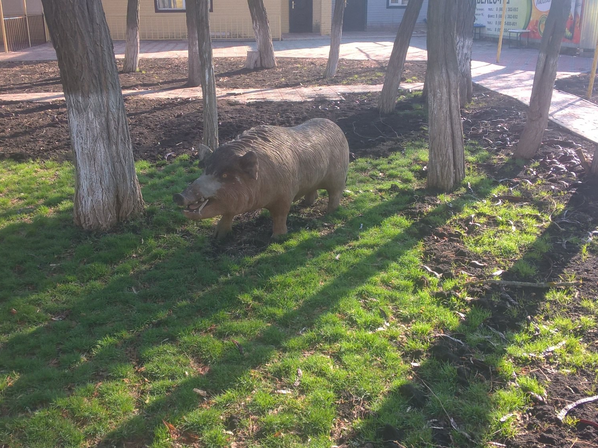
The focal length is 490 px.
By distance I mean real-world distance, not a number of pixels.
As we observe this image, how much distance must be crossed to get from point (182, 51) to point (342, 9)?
872 cm

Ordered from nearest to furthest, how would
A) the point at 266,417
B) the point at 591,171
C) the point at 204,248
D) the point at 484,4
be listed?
the point at 266,417 < the point at 204,248 < the point at 591,171 < the point at 484,4

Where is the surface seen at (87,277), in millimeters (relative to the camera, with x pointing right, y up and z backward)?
(-2244, -569, -5151)

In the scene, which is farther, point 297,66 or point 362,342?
point 297,66

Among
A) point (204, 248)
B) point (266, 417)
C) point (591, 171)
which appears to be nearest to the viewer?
point (266, 417)

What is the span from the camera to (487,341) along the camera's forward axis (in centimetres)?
426

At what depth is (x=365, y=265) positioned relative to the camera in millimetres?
5464

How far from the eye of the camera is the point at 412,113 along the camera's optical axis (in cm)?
1136

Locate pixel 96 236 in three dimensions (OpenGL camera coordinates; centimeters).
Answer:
(-247, -15, -592)

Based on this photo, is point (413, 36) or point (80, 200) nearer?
point (80, 200)

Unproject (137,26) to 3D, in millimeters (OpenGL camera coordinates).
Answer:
(-4919, 5991, -14800)

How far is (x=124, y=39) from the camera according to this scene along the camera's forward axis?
81.2ft

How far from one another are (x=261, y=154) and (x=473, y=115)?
758 cm

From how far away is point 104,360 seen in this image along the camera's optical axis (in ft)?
13.1

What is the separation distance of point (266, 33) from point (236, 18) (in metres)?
9.83

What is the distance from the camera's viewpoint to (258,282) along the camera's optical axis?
511cm

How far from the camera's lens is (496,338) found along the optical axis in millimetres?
4306

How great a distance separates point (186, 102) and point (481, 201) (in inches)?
298

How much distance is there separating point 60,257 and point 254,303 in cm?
245

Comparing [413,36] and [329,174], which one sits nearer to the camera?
[329,174]

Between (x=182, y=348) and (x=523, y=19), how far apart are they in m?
24.3

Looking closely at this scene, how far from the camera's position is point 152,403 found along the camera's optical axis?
357cm

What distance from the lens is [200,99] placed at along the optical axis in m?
12.1
